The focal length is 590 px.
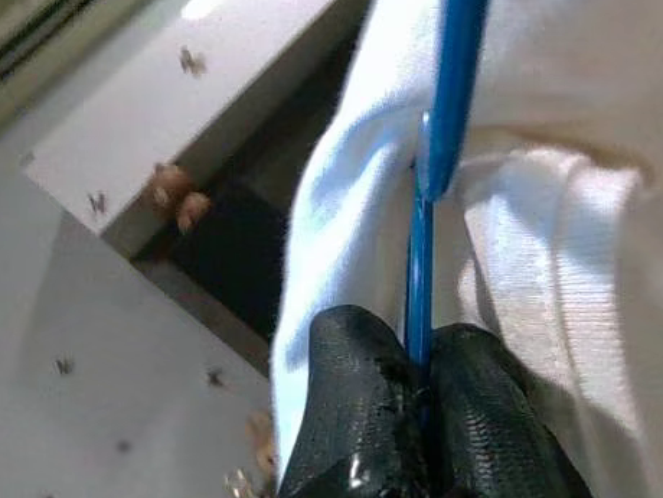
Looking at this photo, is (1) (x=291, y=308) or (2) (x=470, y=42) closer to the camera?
(2) (x=470, y=42)

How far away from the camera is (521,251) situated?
0.10m

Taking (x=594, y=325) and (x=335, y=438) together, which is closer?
(x=335, y=438)

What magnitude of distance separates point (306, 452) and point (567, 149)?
0.08m

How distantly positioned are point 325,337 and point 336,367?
0.48 inches

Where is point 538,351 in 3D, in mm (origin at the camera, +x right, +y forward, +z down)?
(32, 86, 16)

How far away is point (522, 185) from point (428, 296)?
1.04 inches

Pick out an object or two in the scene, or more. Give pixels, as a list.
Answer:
- blue hanger [434, 152]

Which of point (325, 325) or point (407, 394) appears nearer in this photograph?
point (407, 394)

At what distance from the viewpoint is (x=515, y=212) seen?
99 millimetres

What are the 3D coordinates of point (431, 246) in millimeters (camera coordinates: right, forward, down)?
(17, 99, 0)

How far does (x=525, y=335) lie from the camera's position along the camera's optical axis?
3.45 inches

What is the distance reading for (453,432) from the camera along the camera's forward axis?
67mm

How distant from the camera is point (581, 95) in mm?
107

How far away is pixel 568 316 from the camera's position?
0.09 meters

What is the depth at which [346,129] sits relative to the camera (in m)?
0.11

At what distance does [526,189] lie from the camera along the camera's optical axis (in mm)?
99
